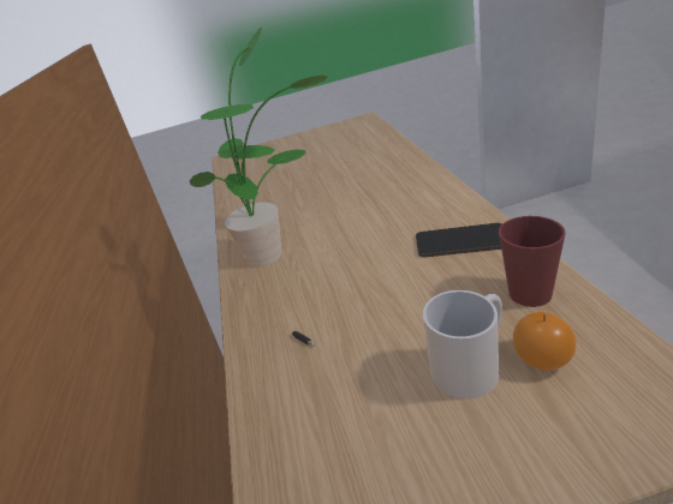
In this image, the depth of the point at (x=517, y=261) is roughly 24.8 inches.
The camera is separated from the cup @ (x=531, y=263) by 24.5 inches.
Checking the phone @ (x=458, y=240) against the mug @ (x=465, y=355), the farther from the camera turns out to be the phone.
